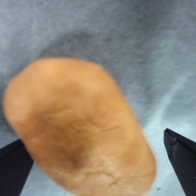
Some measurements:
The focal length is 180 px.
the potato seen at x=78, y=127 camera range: 9.8 cm
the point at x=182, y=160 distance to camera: 10.7 cm
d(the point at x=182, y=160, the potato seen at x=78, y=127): 6.4 cm
